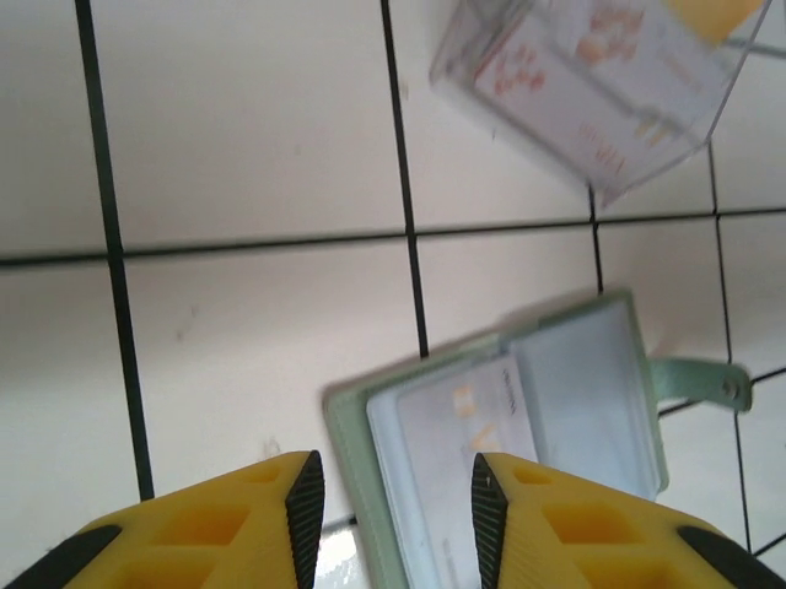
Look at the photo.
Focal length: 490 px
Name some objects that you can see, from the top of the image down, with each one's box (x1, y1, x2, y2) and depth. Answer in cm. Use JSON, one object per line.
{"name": "clear plastic box", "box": [430, 0, 769, 206], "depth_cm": 18.9}
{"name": "white card", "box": [551, 0, 731, 128], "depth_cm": 17.9}
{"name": "white card", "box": [475, 13, 694, 193], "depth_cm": 18.6}
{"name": "white card", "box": [398, 356, 537, 589], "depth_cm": 18.3}

